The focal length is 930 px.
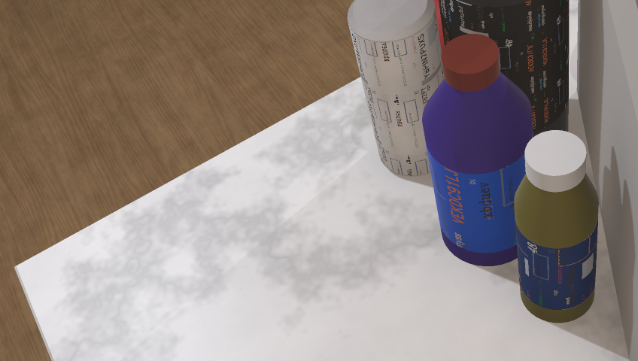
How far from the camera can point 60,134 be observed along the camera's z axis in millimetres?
1899

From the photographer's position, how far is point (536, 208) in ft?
1.578

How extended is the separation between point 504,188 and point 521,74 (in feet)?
0.240

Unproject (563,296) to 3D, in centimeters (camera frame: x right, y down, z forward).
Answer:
(13.9, 6.6, 53.0)

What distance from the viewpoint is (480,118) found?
0.497m

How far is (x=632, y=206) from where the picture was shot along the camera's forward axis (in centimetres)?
46.0

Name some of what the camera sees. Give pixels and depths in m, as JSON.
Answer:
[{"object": "bottle", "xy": [556, 229], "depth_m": 0.482}]

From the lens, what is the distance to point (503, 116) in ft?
1.638

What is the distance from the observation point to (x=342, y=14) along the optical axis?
1957 millimetres

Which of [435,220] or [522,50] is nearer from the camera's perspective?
[522,50]

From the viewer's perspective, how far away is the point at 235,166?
684 mm

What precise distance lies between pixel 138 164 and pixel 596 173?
1314mm

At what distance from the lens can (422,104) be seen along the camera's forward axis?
58.8 cm

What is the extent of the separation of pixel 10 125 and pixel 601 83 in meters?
1.634

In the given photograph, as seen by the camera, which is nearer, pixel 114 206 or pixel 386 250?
pixel 386 250

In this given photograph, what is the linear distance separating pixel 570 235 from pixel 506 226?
7.4 cm

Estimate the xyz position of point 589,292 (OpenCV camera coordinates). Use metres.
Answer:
(0.157, 0.065, 0.540)

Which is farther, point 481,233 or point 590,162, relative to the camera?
point 590,162
